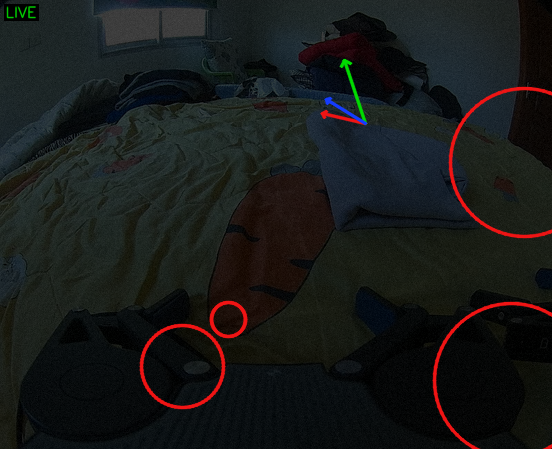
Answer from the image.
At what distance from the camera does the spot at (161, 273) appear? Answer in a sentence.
The spot at (161, 273) is at a depth of 163 mm.
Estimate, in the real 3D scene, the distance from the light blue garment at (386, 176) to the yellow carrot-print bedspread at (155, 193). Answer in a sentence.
The estimated distance from the yellow carrot-print bedspread at (155, 193) to the light blue garment at (386, 176) is 239 mm.
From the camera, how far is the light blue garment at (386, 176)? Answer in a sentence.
The z-distance from the camera to the light blue garment at (386, 176) is 241 mm.
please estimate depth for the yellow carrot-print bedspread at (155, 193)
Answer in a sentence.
The scene depth at the yellow carrot-print bedspread at (155, 193) is 249 mm.
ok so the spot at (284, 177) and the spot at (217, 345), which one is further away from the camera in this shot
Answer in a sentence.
Measured from the camera, the farther of the spot at (284, 177) and the spot at (217, 345) is the spot at (284, 177).
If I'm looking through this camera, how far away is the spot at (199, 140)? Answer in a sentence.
By my estimate, the spot at (199, 140) is 368 mm from the camera.
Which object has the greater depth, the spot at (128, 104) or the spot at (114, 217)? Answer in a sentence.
Of the pair the spot at (128, 104) and the spot at (114, 217), the one farther out is the spot at (128, 104).
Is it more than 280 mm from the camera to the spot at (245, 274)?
No.
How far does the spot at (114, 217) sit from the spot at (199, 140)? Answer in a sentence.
As the crow flies, the spot at (199, 140) to the spot at (114, 217) is 200 mm.
